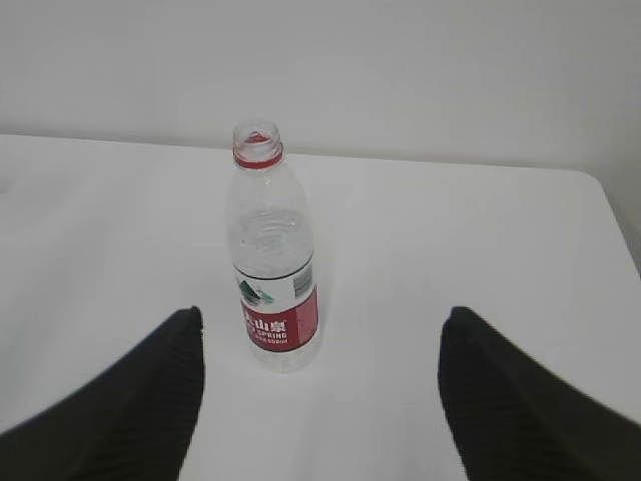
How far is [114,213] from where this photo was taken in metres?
0.588

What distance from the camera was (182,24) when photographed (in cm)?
58.4

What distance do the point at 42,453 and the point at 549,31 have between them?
23.03 inches

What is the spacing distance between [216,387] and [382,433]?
142 millimetres

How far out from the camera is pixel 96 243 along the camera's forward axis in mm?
553

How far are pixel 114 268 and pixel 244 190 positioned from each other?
27.3 cm

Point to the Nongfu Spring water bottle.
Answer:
(272,251)

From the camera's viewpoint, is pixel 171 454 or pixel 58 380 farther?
pixel 58 380

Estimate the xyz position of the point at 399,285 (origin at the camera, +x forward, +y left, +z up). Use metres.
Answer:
(0.496, -0.077, -0.063)

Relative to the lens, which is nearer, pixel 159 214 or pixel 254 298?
pixel 254 298

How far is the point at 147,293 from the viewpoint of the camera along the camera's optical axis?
19.56 inches

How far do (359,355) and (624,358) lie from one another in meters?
0.227

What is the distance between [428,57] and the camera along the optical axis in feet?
1.859

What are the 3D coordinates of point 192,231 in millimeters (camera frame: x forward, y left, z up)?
(561, 148, -11)

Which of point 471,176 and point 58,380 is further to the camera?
point 471,176

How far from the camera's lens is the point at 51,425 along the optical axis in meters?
0.071

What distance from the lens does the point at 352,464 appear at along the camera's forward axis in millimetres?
366

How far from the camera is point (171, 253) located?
1.764 feet
